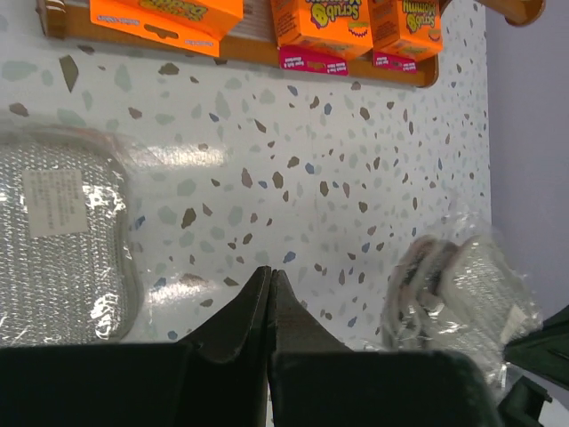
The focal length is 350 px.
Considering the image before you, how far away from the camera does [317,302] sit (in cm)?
42.8

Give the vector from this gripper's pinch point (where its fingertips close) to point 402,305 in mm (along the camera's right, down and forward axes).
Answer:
(77, 30, 63)

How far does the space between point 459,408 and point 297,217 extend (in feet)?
1.23

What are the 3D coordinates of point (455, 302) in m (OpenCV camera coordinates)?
(0.103, 0.054, 0.214)

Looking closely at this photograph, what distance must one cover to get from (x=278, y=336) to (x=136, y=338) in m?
0.27

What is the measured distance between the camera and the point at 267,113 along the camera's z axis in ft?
1.23

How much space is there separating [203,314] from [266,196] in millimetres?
137

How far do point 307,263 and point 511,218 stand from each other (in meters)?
0.56

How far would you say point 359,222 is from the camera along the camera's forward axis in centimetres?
47.3

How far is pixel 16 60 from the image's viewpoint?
0.791 feet

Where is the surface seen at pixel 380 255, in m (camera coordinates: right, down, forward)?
(0.132, 0.057, 0.504)

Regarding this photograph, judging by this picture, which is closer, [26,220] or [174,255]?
[26,220]

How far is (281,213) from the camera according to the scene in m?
0.39

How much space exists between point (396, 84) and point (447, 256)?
0.38 meters

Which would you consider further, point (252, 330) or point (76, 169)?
point (76, 169)

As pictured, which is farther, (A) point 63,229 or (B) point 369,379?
(A) point 63,229

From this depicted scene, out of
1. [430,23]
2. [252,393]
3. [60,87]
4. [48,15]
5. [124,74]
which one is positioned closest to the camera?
[252,393]

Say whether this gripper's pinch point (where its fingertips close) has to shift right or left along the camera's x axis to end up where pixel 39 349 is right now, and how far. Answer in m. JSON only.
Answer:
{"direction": "left", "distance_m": 0.016}

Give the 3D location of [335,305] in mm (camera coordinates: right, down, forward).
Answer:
(59, 115, 448)

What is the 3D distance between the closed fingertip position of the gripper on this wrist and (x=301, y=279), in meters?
0.27

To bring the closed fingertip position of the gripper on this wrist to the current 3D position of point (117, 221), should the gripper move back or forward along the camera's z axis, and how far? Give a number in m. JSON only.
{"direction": "forward", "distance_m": 0.085}

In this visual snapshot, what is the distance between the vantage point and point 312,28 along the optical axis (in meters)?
0.33

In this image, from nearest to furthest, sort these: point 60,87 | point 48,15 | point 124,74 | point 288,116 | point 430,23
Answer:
point 48,15, point 60,87, point 124,74, point 288,116, point 430,23

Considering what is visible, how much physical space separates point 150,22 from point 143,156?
0.344 ft

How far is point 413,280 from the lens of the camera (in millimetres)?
214

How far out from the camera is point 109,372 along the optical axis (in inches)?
1.22

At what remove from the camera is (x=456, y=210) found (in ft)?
2.11
